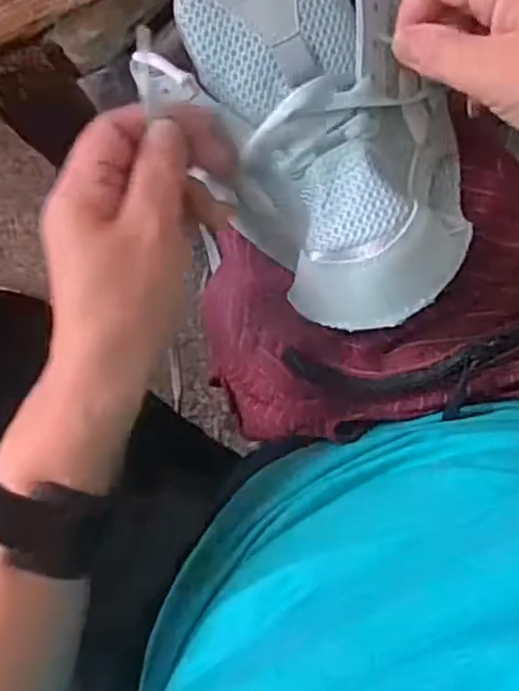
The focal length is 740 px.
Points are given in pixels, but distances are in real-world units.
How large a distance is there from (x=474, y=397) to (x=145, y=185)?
18.7cm

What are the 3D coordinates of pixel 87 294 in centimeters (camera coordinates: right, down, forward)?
(-7.2, -2.2, 31.1)

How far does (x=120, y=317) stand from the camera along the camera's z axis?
0.31 meters

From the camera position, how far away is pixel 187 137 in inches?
13.80

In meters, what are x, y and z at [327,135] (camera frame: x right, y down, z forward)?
(0.032, -0.100, 0.338)

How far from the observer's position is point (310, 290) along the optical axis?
13.96 inches

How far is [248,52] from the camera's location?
13.32 inches

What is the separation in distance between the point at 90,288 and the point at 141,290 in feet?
0.07

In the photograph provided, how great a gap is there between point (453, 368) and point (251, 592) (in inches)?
5.60

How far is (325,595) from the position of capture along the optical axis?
0.902 feet

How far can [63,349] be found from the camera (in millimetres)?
320

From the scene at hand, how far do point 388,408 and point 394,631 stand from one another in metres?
0.15

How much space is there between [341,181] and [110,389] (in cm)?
14.0

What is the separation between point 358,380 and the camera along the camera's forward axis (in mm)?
368

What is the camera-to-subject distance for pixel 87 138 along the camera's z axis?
323 millimetres

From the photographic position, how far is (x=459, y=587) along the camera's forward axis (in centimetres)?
23.0

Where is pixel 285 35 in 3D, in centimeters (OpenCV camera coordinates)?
(1.2, -14.6, 33.3)
